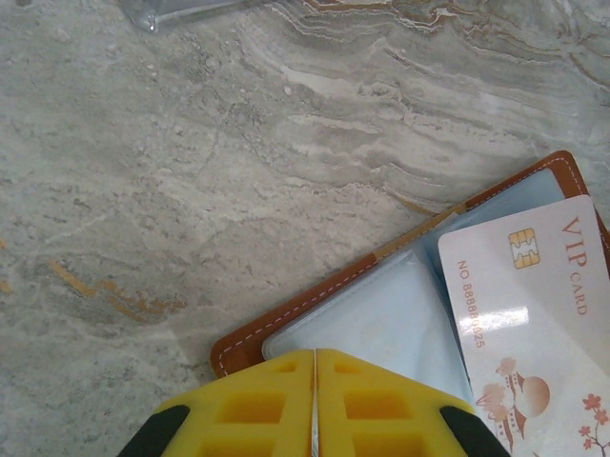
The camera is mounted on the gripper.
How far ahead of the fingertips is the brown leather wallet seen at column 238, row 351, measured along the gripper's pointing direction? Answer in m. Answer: 0.007 metres.
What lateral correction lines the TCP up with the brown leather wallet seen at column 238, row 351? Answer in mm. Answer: Left: 20 millimetres.
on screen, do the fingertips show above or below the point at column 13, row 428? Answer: Above.
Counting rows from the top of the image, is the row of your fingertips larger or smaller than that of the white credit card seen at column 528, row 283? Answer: Larger.
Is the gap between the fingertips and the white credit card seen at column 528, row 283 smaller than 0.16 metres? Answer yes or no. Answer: Yes.
